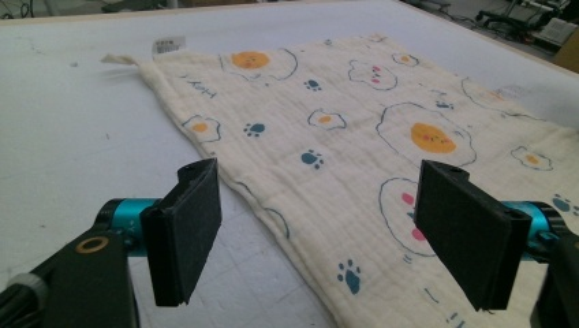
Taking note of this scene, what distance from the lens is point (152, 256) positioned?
66 millimetres

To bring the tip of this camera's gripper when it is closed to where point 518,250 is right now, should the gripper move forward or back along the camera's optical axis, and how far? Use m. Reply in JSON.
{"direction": "back", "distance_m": 0.049}

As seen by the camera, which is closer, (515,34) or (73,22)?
(73,22)

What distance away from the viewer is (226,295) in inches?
5.00

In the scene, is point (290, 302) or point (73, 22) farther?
point (73, 22)

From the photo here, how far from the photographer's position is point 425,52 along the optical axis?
373 millimetres

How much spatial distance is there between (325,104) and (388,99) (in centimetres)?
6.5

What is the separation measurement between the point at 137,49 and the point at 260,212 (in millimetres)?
213

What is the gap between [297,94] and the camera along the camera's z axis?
0.833 ft

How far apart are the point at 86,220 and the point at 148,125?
78 mm

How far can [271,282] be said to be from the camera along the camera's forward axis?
0.13 m

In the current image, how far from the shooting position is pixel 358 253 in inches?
5.95

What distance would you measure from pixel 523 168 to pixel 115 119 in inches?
11.77

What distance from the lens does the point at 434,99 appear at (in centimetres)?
28.5

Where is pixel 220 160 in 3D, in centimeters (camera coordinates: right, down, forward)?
(-4.3, -0.2, 18.5)

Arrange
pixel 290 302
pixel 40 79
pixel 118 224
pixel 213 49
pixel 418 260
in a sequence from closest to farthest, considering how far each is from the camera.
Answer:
pixel 118 224
pixel 290 302
pixel 418 260
pixel 40 79
pixel 213 49

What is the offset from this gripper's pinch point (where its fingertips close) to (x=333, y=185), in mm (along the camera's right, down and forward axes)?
(18, 6, 70)

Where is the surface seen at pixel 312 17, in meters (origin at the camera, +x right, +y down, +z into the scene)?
(0.031, -0.203, 0.407)

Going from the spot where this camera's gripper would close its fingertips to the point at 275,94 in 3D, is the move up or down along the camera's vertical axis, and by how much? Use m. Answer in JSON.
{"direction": "up", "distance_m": 0.065}

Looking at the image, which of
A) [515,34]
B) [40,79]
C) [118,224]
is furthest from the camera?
[515,34]

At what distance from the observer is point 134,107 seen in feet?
0.69

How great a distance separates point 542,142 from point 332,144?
194mm

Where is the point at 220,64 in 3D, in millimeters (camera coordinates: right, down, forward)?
(-64, -92, 273)

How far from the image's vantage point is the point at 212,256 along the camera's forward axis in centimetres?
13.9

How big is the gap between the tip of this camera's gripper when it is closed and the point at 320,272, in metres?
0.05

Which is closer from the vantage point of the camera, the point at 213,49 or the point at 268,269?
the point at 268,269

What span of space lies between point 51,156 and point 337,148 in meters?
0.18
